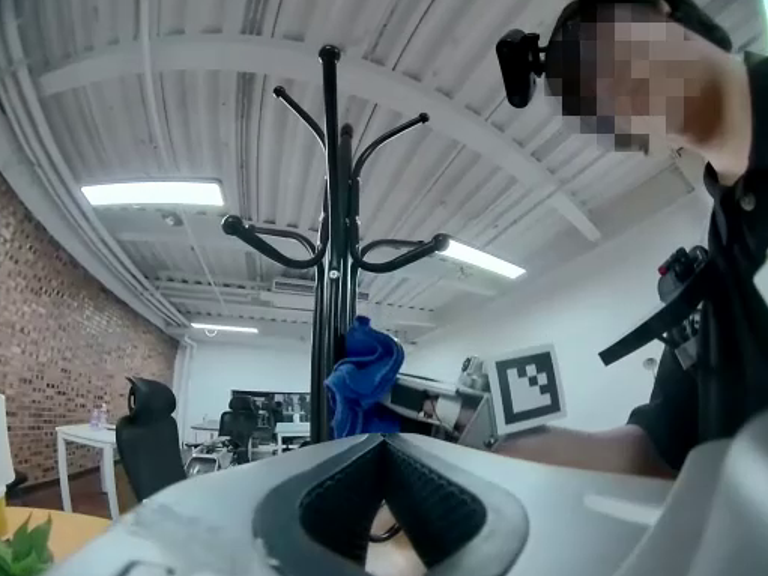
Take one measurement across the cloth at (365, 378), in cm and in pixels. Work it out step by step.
Real size ~ 5.6 cm
Edge pixels: (328, 376), (396, 380)
Apparent size = sqrt((396 - 328)**2 + (380 - 376)**2) = 68 px
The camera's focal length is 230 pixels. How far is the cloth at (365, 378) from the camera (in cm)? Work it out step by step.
Distance from the camera = focal length * real size / apparent size = 230 * 5.6 / 68 = 18.9 cm
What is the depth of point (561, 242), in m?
2.467
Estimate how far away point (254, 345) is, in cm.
433.3
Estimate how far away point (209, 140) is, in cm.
120.1
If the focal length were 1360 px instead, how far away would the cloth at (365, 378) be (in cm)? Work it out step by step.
Distance from the camera = focal length * real size / apparent size = 1360 * 5.6 / 68 = 112.0 cm
